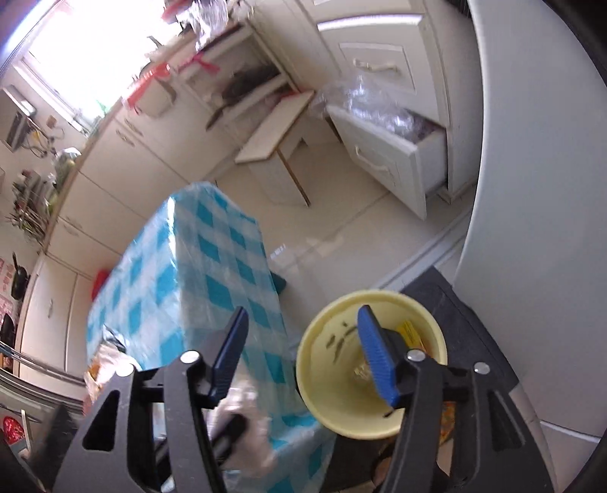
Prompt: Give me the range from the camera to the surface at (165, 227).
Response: Roughly 360 mm.

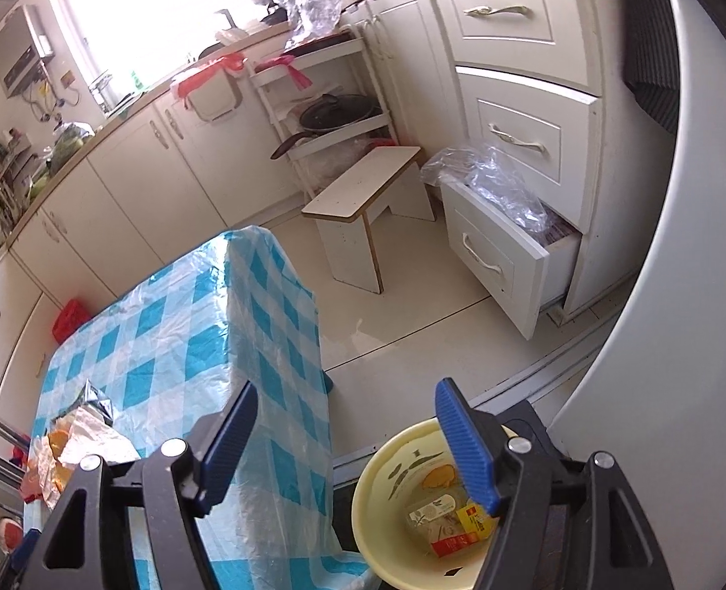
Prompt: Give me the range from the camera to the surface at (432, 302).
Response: Roughly 772 mm.

